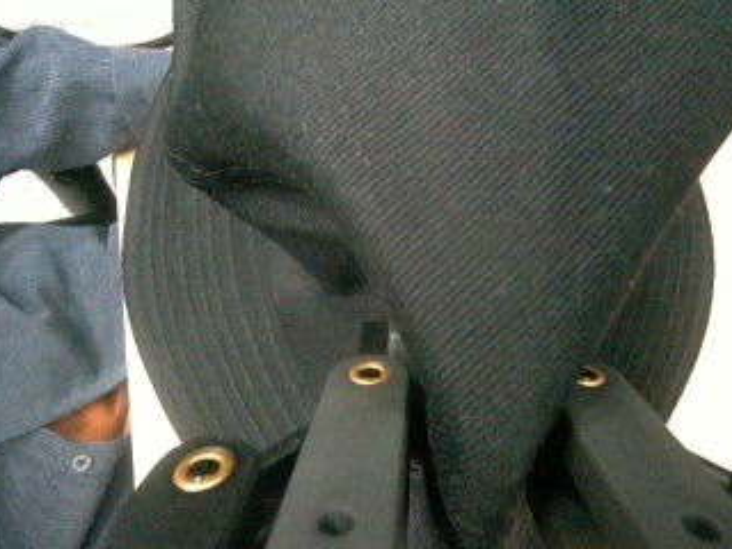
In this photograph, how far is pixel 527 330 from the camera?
63mm

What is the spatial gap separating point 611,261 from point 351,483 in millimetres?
43

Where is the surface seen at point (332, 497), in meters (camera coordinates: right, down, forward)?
(-0.004, 0.025, 0.055)

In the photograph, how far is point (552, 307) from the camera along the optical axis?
63mm

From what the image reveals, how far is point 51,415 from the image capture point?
39.2 cm

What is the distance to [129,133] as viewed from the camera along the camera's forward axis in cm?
44.5

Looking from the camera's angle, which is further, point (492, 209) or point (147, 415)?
point (147, 415)

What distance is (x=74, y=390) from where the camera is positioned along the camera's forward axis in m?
0.41

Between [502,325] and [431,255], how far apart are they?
1.3 centimetres

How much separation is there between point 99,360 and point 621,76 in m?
0.46

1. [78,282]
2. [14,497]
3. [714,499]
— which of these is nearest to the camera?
[714,499]

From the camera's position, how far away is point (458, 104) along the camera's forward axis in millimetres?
64

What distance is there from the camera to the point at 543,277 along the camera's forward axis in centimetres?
6.2

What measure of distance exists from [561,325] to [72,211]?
72.4cm

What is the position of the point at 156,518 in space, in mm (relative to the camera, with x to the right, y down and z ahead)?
(-23, 26, 55)

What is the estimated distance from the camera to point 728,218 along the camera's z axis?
431 mm

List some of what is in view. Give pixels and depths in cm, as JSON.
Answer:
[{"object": "cloth", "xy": [486, 207], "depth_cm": 6.3}]

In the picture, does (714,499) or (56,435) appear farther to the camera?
(56,435)
